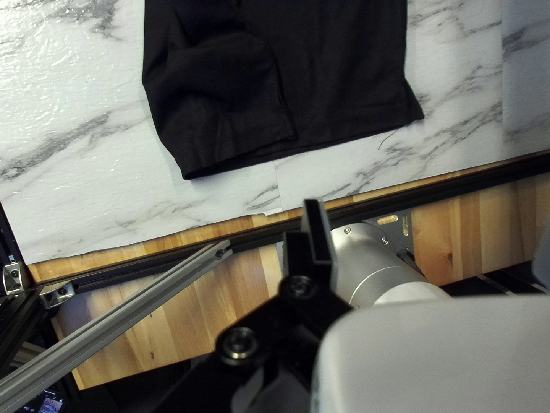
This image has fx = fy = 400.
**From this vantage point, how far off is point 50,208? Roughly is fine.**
The camera is 45 centimetres from point 50,208.

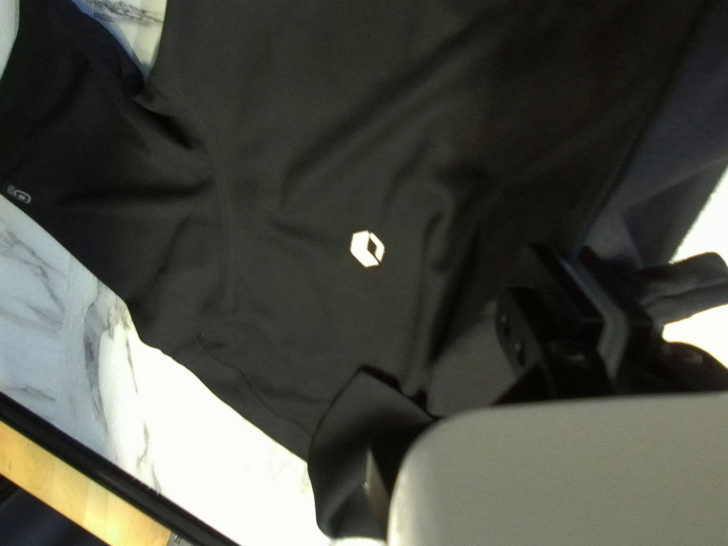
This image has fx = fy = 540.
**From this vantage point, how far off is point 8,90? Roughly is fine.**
The camera is 35 centimetres from point 8,90.

